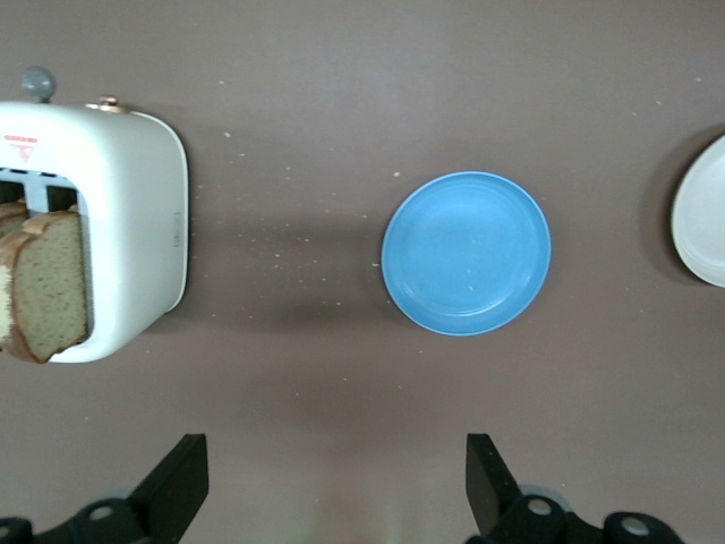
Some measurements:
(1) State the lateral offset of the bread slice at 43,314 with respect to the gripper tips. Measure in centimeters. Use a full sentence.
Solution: Measured sideways from the fingers, the position of the bread slice at 43,314 is 23.4 cm left.
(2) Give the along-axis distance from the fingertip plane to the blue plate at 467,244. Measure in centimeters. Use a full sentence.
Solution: The axial distance from the jaws to the blue plate at 467,244 is 37.5 cm.
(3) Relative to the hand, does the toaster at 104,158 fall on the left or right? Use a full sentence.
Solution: Measured against the claw, the toaster at 104,158 lies left.
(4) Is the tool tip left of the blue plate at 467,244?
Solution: yes
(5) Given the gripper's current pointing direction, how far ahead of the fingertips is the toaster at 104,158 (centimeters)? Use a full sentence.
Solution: Along the tool axis, the toaster at 104,158 sits beyond the tool tip by 19.6 cm.
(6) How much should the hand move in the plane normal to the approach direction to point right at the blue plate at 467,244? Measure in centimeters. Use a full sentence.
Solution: The sideways and vertical offset from the gripper's axis to the blue plate at 467,244 is 13.2 cm right and 6.9 cm up.
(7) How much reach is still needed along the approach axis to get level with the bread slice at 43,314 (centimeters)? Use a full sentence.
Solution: Looking down the gripper's axis, the fingertips are behind the bread slice at 43,314 by 16.7 cm.
